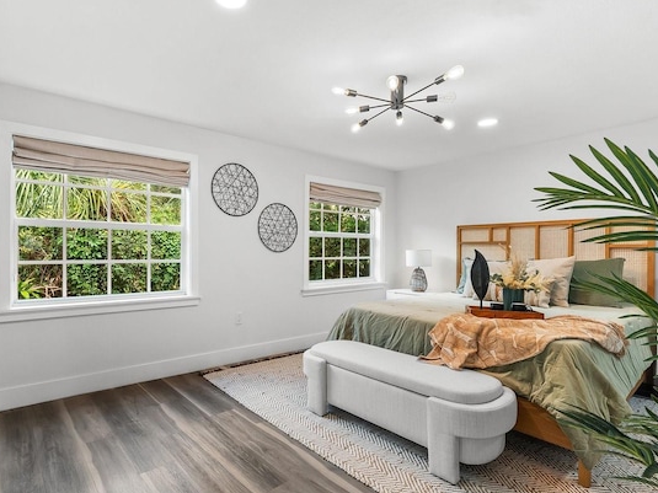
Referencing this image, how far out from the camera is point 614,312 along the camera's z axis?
3.12 meters

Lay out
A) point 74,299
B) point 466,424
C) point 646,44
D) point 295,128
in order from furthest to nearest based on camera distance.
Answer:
point 295,128
point 74,299
point 646,44
point 466,424

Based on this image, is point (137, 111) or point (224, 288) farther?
point (224, 288)

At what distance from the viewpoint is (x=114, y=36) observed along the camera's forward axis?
2.22 metres

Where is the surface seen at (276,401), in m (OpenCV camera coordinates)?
(-0.41, 1.18, 3.01)

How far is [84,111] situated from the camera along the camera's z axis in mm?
3145

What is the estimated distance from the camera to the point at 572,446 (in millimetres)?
1975

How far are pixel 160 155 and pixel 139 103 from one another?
1.61 ft

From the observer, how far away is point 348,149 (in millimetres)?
4573

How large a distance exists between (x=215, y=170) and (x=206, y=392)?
2.07 meters

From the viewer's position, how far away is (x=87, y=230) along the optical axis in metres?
3.33

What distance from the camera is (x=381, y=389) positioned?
2372 mm

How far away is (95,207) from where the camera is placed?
3359 millimetres

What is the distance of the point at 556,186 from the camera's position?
4.14m

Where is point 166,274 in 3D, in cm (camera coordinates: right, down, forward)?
(-155, 27, 375)

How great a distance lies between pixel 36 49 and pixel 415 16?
7.26ft

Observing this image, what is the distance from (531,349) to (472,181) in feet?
10.1

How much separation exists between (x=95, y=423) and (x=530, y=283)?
3130 mm

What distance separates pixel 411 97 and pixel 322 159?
1.94 metres

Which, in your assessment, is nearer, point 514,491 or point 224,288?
point 514,491

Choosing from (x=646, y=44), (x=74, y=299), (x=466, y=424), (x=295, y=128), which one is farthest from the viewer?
(x=295, y=128)

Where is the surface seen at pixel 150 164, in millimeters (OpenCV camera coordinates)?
(-1579, -728, 3483)

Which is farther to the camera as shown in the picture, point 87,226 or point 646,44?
point 87,226
